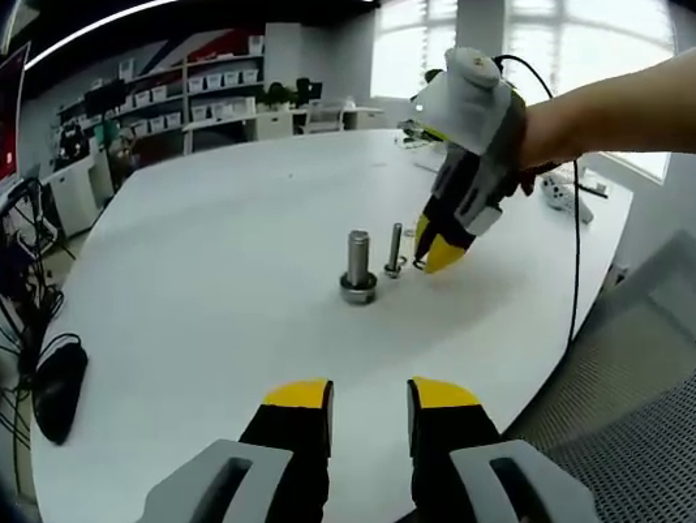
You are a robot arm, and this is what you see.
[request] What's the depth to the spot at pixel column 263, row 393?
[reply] The camera sees the spot at pixel column 263, row 393 at a depth of 18.2 cm.
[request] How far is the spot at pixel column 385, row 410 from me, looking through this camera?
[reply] Along the camera's viewing axis, the spot at pixel column 385, row 410 is 17.3 cm out.
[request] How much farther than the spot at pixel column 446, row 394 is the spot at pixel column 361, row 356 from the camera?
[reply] The depth gap between the spot at pixel column 446, row 394 and the farther spot at pixel column 361, row 356 is 12.4 cm.
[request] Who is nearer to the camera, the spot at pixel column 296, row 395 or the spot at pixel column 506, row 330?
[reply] Between the spot at pixel column 296, row 395 and the spot at pixel column 506, row 330, the one that comes first in depth is the spot at pixel column 296, row 395.
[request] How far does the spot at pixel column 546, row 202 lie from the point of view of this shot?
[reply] From where the picture was taken, the spot at pixel column 546, row 202 is about 54.1 cm away.
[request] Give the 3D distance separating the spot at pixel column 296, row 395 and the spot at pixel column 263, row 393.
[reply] The spot at pixel column 296, row 395 and the spot at pixel column 263, row 393 are 11.3 cm apart.
